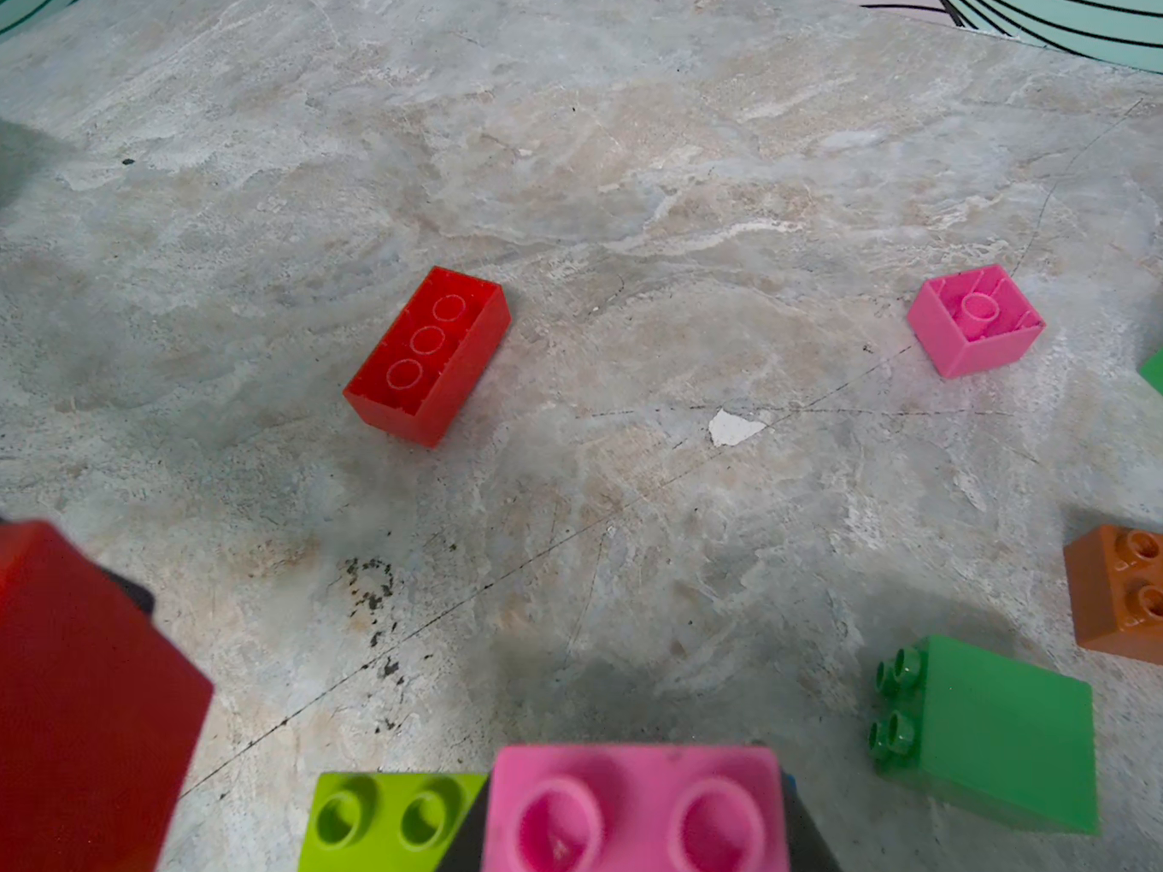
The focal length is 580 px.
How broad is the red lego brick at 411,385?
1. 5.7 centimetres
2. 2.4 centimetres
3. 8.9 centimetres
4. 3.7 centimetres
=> 4
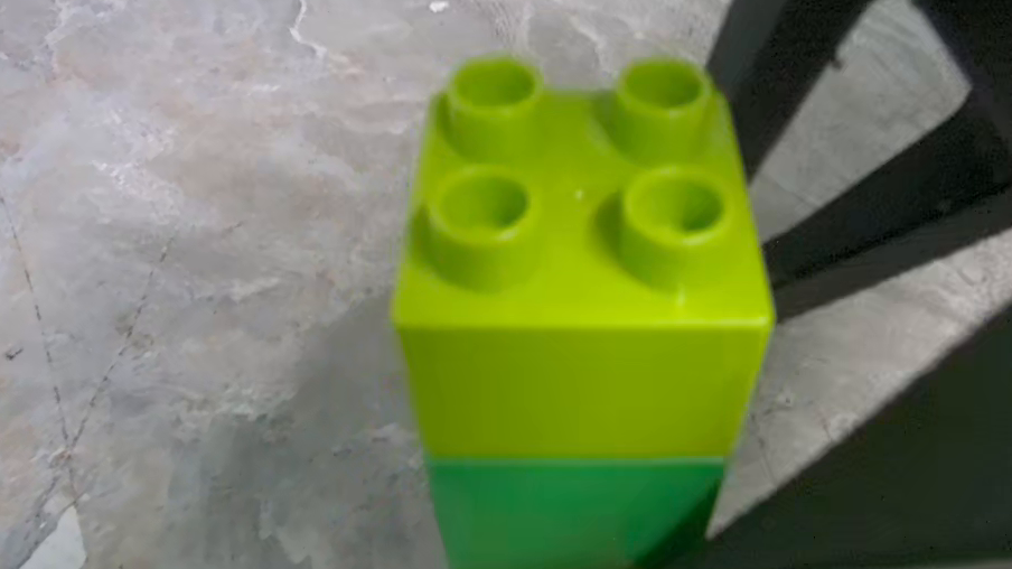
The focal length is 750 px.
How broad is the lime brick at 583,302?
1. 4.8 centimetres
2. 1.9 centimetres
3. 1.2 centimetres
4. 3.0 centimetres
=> 4
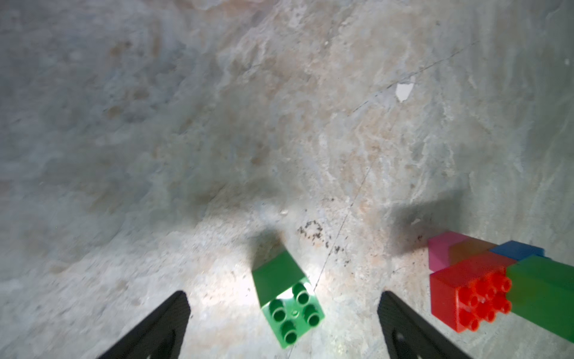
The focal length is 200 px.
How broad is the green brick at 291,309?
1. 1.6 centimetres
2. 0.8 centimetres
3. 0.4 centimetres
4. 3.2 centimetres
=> 4
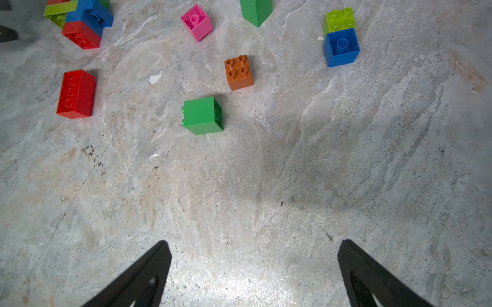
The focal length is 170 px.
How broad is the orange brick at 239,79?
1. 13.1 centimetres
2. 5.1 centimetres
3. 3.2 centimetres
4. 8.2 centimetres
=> 3
